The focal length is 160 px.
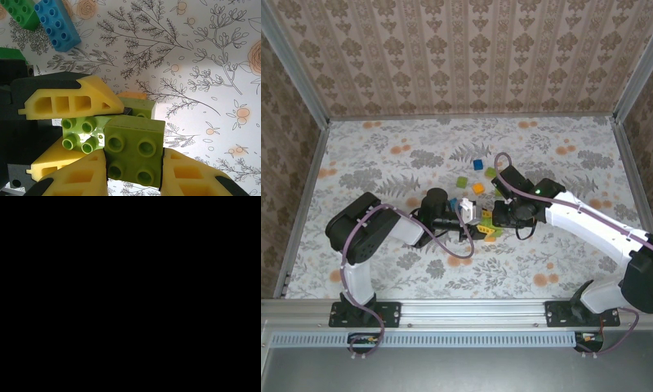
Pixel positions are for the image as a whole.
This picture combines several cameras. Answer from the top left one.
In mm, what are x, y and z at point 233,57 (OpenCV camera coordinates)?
(113, -45, 176)

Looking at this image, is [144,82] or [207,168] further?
[144,82]

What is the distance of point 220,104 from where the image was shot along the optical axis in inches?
7.39

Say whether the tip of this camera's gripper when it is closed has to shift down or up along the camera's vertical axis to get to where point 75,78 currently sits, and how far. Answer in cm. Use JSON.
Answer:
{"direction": "up", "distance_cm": 4.9}

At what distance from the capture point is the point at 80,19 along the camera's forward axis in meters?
0.211

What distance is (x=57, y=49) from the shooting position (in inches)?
8.15

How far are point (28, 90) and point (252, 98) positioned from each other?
21.6cm

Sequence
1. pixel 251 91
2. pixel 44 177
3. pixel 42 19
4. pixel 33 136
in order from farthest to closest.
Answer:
pixel 42 19, pixel 251 91, pixel 33 136, pixel 44 177

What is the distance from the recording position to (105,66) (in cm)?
21.5

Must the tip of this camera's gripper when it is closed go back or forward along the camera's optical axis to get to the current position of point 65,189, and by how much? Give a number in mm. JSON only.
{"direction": "back", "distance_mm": 35}

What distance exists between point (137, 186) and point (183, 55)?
19.6cm

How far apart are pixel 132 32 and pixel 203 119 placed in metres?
0.139

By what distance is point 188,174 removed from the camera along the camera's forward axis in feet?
0.236

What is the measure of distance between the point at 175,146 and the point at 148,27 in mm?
155

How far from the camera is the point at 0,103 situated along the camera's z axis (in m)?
0.092

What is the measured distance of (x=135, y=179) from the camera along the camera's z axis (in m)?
0.085

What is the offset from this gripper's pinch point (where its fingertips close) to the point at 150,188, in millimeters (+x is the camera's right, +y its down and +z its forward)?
(25, 96, 138)

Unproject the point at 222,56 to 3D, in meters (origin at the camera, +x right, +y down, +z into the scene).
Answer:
(0.103, -0.047, 0.178)

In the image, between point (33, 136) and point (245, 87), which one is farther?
point (245, 87)

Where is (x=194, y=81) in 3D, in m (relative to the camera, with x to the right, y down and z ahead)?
(0.075, -0.019, 0.190)

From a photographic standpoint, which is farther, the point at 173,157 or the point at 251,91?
the point at 251,91

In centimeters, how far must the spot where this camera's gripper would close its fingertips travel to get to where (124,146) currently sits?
1.6

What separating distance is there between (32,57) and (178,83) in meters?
0.219

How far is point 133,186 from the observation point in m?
0.238

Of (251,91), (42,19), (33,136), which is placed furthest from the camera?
(42,19)

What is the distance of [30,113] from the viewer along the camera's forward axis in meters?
0.098

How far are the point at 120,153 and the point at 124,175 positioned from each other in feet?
0.043
